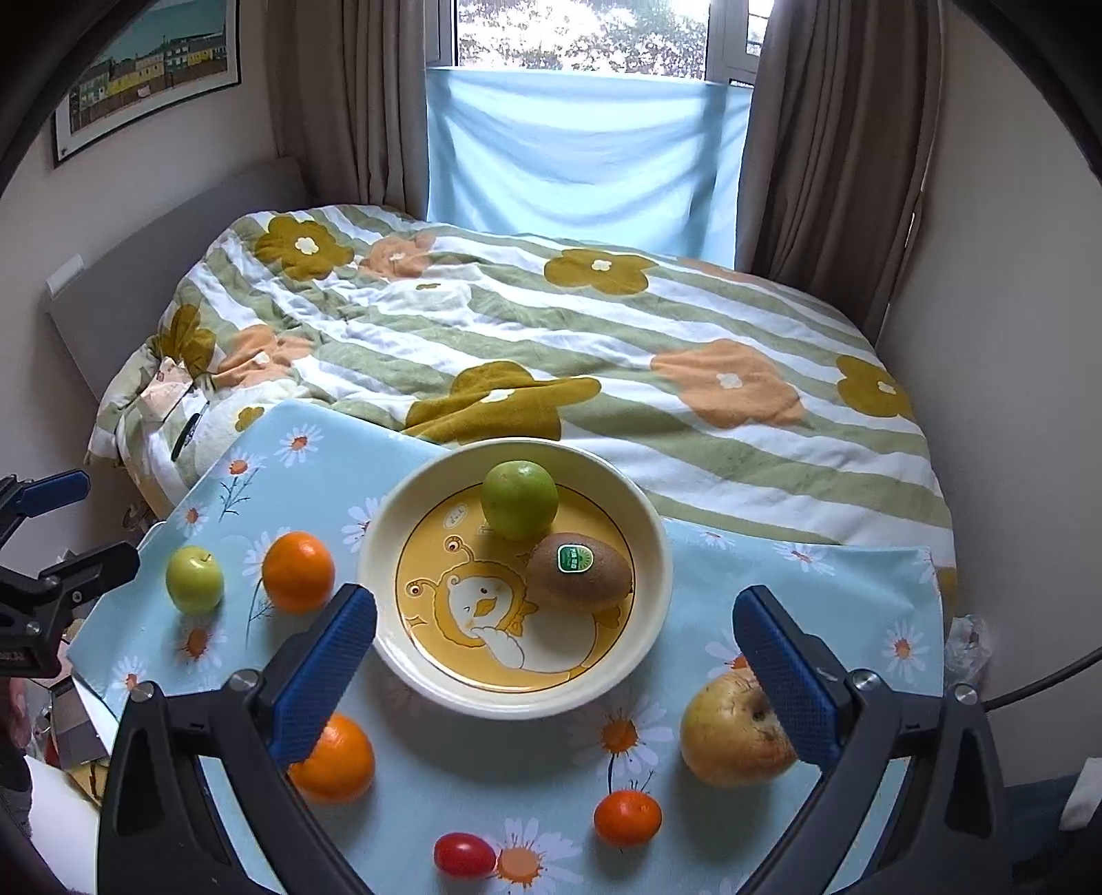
**Question:** In an unaltered print of this photo, which half, right or left, should you tell a friend to check for the yellowish apple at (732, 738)?
**Answer:** right

**Question:** Someone ordered these by distance from the lens, farthest first: the yellowish apple, then the kiwi. Is that correct or wrong?
**Answer:** wrong

**Question:** In a depth image where larger numbers mean farther from the camera, which would have the larger value, the yellowish apple or the kiwi?
**Answer:** the kiwi

